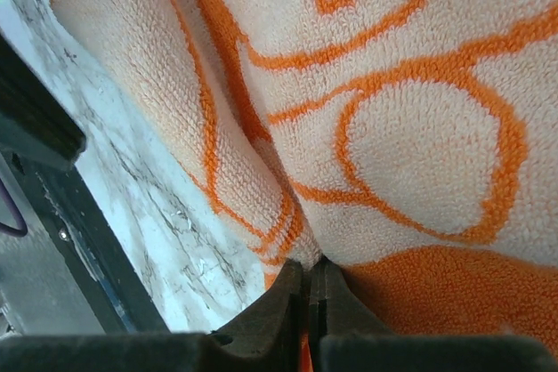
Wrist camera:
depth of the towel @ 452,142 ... 88 millimeters
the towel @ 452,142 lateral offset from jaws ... right 34 millimeters
